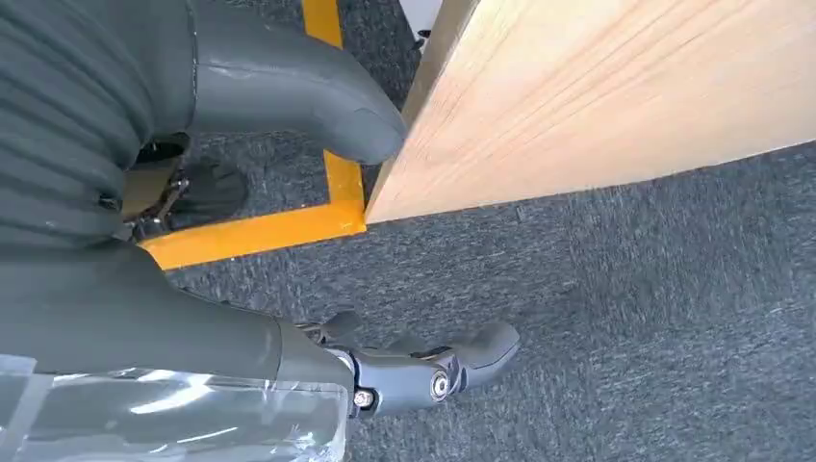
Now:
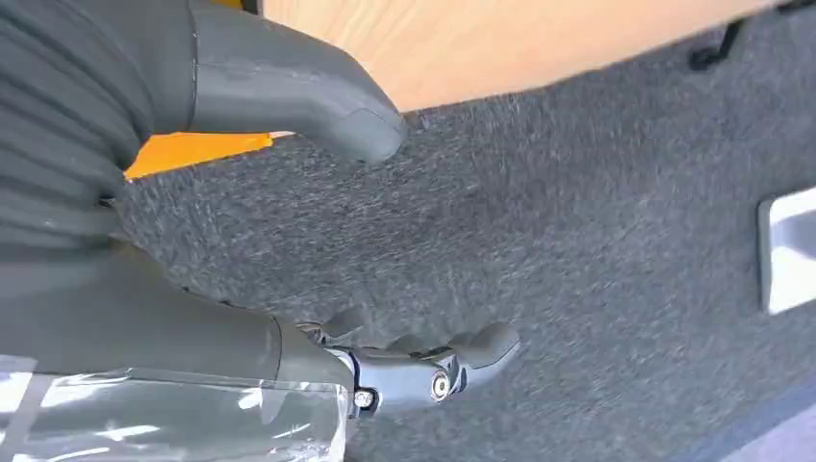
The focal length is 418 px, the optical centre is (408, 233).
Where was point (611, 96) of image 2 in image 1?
[729, 191]
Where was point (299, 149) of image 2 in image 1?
[392, 236]
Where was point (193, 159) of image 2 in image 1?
[291, 241]
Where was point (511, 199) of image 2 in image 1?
[613, 299]
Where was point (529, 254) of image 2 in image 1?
[634, 363]
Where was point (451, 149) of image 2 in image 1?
[548, 242]
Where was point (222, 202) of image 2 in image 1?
[313, 284]
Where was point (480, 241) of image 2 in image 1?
[577, 343]
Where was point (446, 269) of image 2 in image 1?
[538, 373]
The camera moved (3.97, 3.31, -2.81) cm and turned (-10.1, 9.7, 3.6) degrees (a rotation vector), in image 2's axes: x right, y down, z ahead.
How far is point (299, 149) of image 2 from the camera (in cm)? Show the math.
Match in image 1: (392, 236)
Lens distortion: small
Without the rotation = (392, 236) rotated by (10.1, -9.7, -3.6) degrees = (317, 164)
Parallax in x = 317 - 299 = 18 px
Pixels from centre = 317 - 408 = -91 px
Depth = (focal length · move right - pixels from centre · move ahead) / parallax = (418 · 3.97 - (-91) · (-2.81)) / 18 = (1659.46 - 255.71) / 18 = 1403.75 / 18 = 78.0 cm
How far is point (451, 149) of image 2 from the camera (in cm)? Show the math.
Match in image 1: (548, 242)
Lens distortion: small
Without the rotation = (548, 242) rotated by (10.1, -9.7, -3.6) degrees = (472, 162)
Parallax in x = 472 - 451 = 21 px
Pixels from centre = 472 - 408 = 64 px
Depth = (focal length · move right - pixels from centre · move ahead) / parallax = (418 · 3.97 - 64 · (-2.81)) / 21 = (1659.46 - (-179.84)) / 21 = 1839.3 / 21 = 87.6 cm
